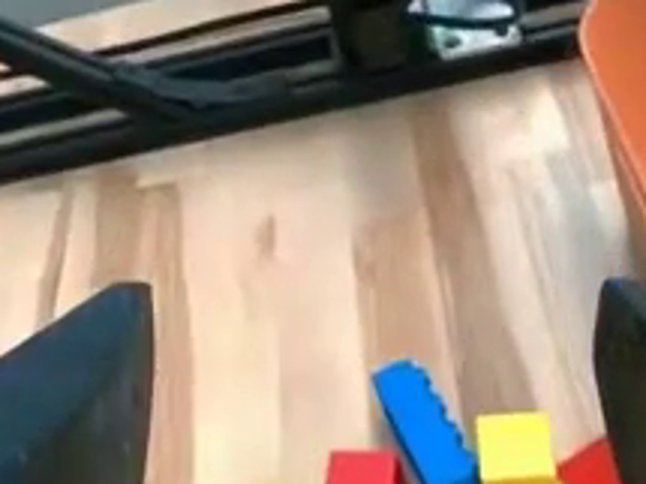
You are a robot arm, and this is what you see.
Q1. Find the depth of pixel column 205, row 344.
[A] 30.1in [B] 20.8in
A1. [B]

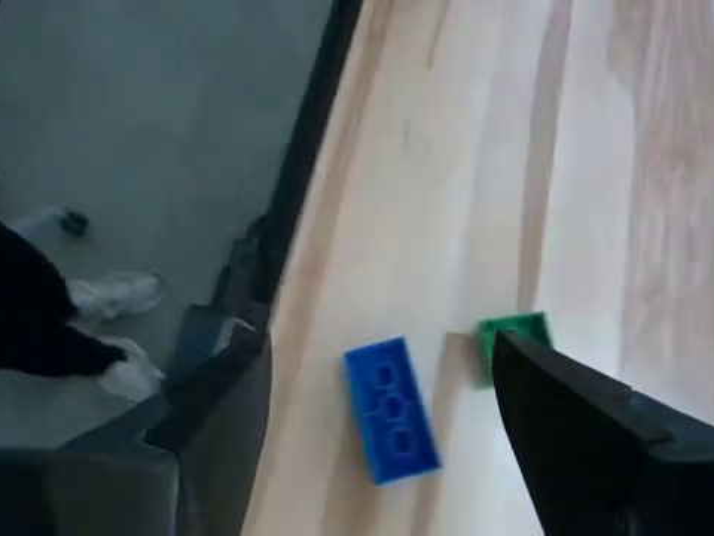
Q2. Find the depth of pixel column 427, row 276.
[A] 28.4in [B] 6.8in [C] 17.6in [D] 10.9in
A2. [D]

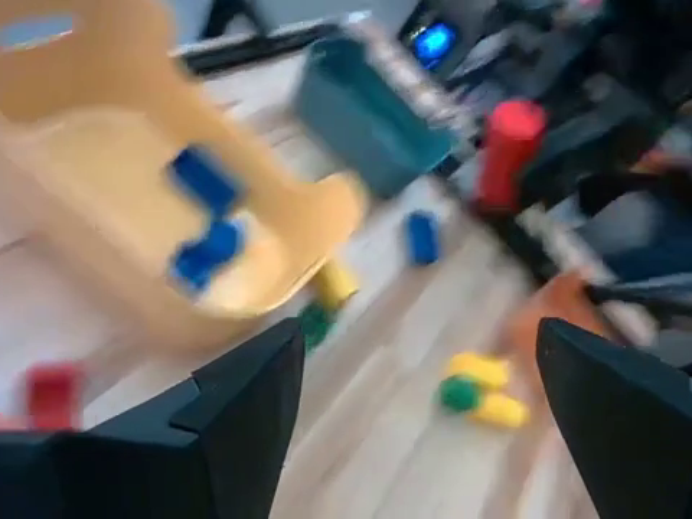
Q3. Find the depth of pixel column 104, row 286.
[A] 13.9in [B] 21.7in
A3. [A]

